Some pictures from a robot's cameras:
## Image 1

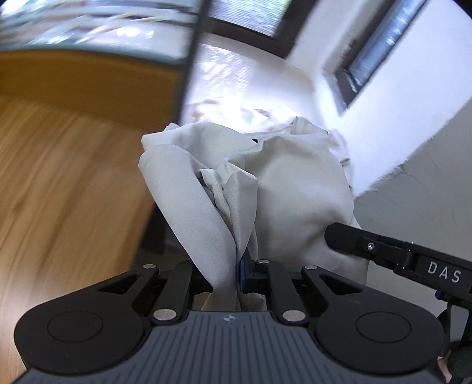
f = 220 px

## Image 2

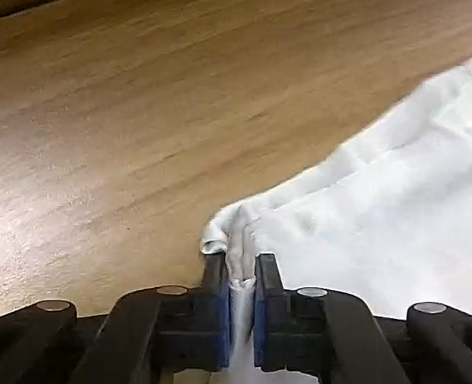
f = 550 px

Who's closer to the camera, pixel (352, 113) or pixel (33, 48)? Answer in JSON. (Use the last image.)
{"answer": "pixel (33, 48)"}
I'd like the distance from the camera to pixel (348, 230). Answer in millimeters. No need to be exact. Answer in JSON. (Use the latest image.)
{"answer_mm": 192}
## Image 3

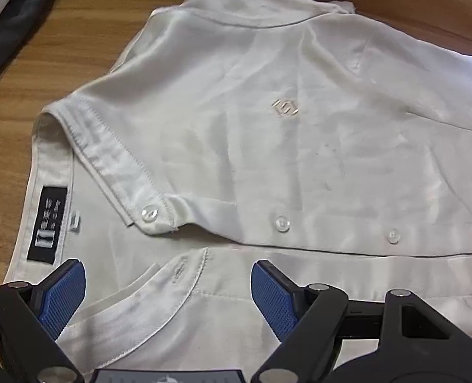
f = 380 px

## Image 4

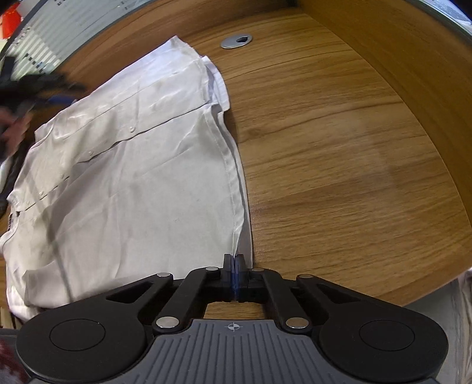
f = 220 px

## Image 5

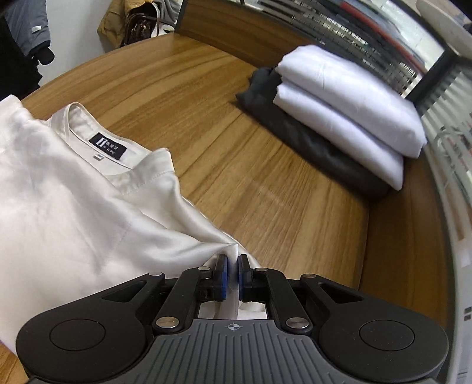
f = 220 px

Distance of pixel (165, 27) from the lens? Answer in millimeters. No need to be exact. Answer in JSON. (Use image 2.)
{"answer_mm": 201}
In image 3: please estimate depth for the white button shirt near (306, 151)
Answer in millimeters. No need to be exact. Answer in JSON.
{"answer_mm": 295}
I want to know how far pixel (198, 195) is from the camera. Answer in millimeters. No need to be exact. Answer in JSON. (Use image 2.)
{"answer_mm": 192}
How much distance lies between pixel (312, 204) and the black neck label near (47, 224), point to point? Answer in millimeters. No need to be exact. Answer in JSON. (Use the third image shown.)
{"answer_mm": 185}
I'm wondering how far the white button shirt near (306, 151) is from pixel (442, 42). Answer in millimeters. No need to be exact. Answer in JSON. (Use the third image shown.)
{"answer_mm": 334}
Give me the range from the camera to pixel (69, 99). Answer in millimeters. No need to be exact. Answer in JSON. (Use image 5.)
{"answer_mm": 238}
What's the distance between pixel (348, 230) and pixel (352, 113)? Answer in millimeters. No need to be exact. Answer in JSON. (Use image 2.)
{"answer_mm": 51}
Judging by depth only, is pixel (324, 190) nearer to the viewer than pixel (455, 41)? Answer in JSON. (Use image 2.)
{"answer": true}
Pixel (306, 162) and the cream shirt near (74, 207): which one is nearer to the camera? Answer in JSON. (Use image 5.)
{"answer": "cream shirt near (74, 207)"}
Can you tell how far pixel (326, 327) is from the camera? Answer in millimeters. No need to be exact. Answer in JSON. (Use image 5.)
{"answer_mm": 51}
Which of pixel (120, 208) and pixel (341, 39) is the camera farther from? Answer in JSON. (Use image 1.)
{"answer": "pixel (341, 39)"}
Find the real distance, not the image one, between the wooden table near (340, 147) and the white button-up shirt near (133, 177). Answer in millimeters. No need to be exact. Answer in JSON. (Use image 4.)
{"answer_mm": 235}
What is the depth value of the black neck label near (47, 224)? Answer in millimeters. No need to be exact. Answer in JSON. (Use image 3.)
{"answer_mm": 230}
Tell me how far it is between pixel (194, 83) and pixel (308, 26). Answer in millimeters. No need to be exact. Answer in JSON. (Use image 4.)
{"answer_mm": 254}
